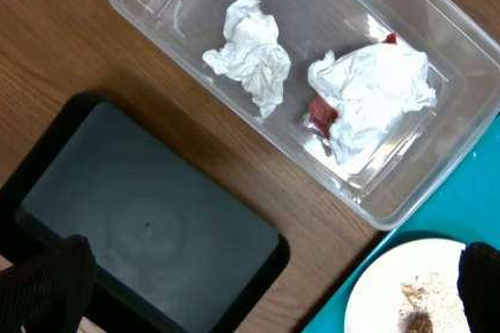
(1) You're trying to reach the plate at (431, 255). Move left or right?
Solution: right
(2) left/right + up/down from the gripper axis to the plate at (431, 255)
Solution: 6.5 inches to the right, then 9.6 inches down
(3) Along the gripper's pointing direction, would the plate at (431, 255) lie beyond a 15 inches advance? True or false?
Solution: false
